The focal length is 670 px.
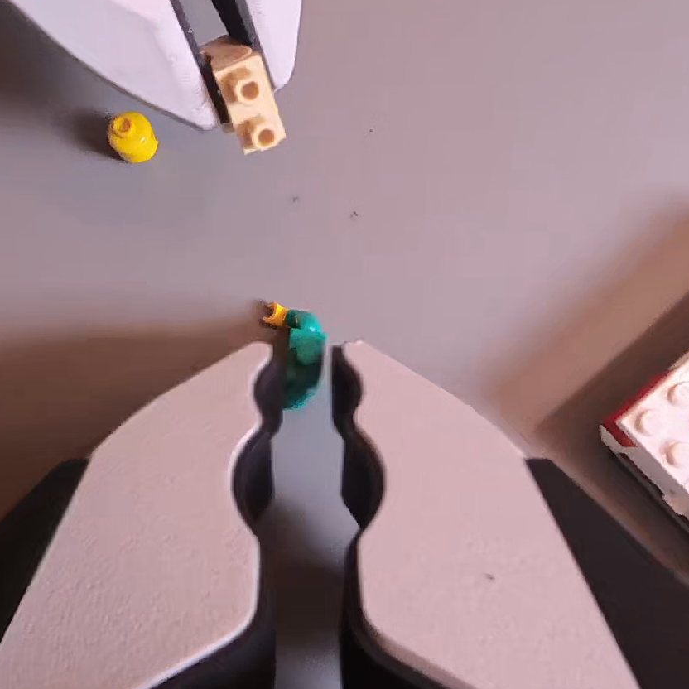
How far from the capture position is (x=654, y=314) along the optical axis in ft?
0.50

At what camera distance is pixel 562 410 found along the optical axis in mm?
151

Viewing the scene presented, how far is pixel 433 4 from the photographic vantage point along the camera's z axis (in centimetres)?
16.7

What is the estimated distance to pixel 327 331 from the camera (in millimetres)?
155

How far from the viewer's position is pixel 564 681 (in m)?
0.07

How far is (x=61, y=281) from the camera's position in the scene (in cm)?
15.9

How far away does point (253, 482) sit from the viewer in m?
0.10
